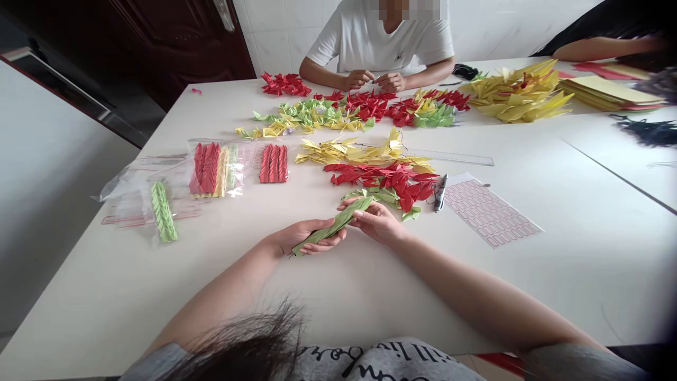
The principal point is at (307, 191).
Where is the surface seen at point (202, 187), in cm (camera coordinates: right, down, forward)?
(-23.5, -1.2, 37.4)

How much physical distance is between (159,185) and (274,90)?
647 mm

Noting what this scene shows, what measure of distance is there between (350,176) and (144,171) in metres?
0.546

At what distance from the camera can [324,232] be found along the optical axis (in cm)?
27.9

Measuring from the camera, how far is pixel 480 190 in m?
0.388

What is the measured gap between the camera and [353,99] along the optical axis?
1.978 feet

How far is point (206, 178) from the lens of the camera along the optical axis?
1.245ft

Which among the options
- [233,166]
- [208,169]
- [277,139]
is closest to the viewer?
[208,169]

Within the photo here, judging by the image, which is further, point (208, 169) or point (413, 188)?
point (208, 169)

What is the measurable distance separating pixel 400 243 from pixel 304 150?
0.367 meters

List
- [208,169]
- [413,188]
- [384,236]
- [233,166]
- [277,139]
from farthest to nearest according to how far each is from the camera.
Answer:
1. [277,139]
2. [233,166]
3. [208,169]
4. [413,188]
5. [384,236]

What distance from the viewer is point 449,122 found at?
51.8 centimetres

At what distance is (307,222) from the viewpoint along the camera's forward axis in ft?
0.893

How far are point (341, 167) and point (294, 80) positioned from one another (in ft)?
2.216

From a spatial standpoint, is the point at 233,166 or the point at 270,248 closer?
the point at 270,248

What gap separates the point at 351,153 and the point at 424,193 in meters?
0.212

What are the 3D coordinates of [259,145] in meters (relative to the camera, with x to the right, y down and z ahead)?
(-0.142, -0.185, 0.503)

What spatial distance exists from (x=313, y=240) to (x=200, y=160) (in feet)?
1.184

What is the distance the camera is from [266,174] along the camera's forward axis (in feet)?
1.405

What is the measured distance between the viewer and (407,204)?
33.8cm

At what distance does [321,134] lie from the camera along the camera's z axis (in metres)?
0.531

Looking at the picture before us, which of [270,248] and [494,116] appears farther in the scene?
[494,116]

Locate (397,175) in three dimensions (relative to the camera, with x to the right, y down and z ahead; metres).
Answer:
(0.202, -0.048, 0.373)
